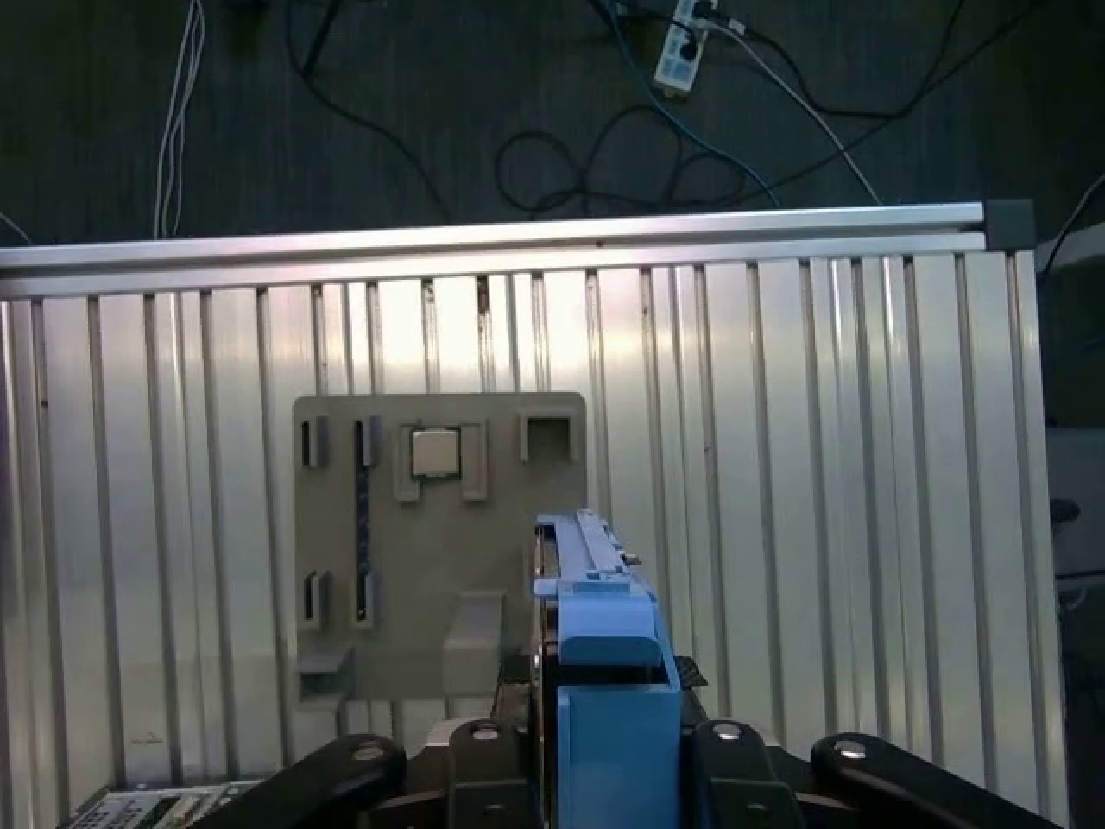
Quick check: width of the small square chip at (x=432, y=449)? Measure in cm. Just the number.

3.2

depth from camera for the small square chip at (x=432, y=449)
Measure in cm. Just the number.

47.5

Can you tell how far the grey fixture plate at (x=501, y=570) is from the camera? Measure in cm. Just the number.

48.8

